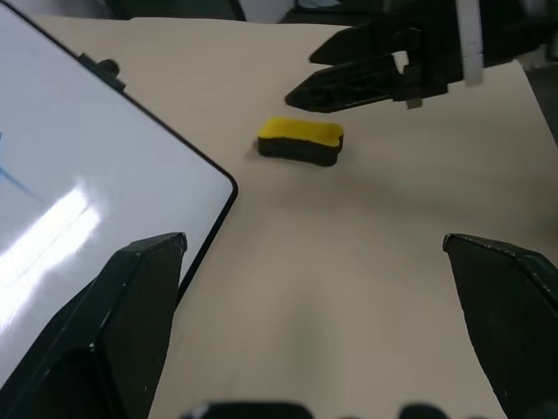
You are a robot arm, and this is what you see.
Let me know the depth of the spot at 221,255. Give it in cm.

Depth: 24.8 cm.

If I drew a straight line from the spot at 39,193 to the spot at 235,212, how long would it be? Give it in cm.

Best guess: 12.1 cm.

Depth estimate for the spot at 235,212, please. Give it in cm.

That's 27.8 cm.

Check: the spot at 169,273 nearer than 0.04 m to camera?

nope

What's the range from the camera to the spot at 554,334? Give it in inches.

Roughly 2.5 in.

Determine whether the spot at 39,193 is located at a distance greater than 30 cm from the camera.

nope

